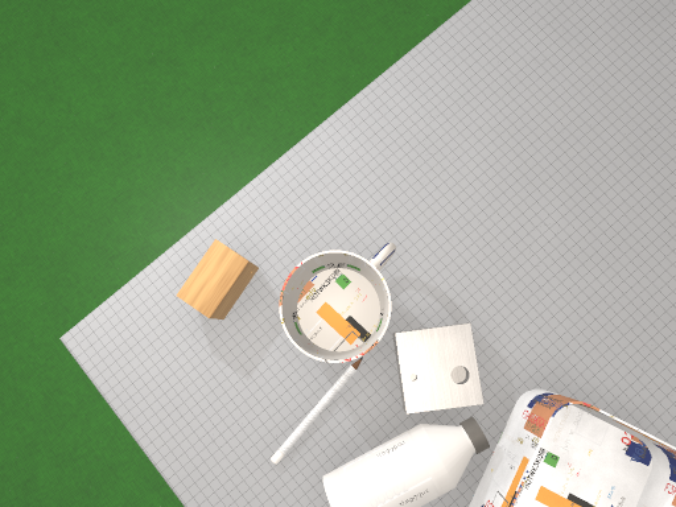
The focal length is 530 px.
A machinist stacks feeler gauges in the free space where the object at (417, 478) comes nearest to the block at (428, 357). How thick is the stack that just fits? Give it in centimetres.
1

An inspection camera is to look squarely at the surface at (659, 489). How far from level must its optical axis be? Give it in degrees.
0

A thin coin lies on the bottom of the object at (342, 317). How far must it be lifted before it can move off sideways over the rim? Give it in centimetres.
8

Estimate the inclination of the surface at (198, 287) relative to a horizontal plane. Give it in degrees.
0

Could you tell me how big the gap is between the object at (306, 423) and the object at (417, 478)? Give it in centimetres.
4

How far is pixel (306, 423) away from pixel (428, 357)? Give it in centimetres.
13

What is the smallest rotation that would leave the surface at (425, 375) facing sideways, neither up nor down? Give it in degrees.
90

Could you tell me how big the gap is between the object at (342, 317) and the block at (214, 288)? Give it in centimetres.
4

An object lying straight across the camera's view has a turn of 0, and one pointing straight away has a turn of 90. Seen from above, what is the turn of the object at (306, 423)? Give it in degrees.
49

